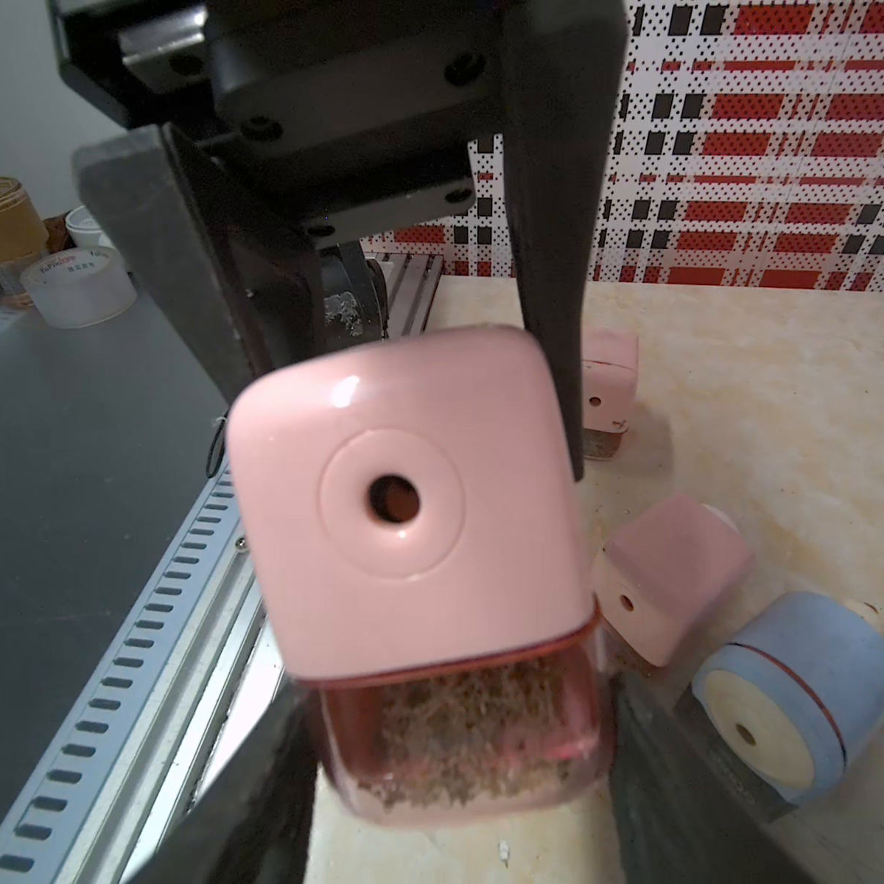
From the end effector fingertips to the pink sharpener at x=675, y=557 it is 0.189 m.
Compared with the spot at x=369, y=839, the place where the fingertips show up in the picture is higher.
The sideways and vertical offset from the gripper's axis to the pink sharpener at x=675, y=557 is 0.108 m right and 0.075 m down.
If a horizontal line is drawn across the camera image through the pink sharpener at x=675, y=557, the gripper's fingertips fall below it.
